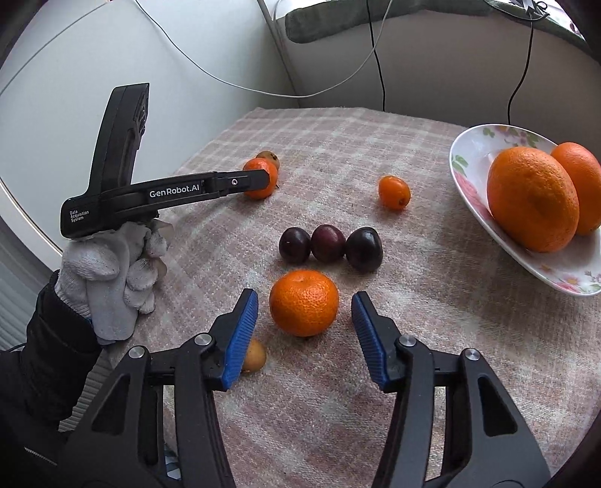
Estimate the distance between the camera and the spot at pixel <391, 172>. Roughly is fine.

Maybe 19 cm.

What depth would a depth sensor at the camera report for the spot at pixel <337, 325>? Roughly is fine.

13 cm, roughly.

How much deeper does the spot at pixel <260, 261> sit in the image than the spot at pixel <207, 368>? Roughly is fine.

11 cm farther.

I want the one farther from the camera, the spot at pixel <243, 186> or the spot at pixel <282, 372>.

The spot at pixel <243, 186> sits farther back.

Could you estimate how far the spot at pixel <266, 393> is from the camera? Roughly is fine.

That's 11 cm.

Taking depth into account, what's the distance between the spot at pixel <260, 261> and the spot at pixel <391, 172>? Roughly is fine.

My estimate is 14 cm.

